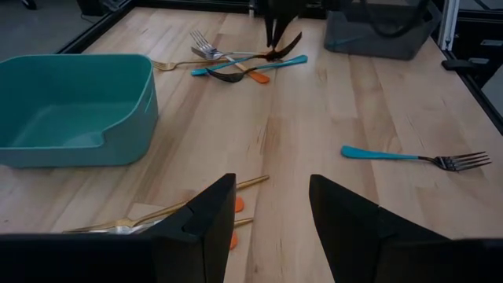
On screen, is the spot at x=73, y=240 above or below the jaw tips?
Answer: In the photo, the spot at x=73, y=240 is below the jaw tips.
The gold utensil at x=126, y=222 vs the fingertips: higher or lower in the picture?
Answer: In the picture, the gold utensil at x=126, y=222 appears lower than the fingertips.
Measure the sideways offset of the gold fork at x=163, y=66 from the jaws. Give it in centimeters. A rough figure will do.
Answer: About 18 cm to the left.
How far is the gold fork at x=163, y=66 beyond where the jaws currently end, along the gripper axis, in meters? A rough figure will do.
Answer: About 0.39 m.
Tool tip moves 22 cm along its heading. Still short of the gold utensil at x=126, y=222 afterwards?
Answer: No.
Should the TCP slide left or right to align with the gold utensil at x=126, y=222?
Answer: Hmm, left.
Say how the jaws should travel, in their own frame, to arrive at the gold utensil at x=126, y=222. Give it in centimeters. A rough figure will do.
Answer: Go 14 cm to the left, 11 cm down and 12 cm forward.
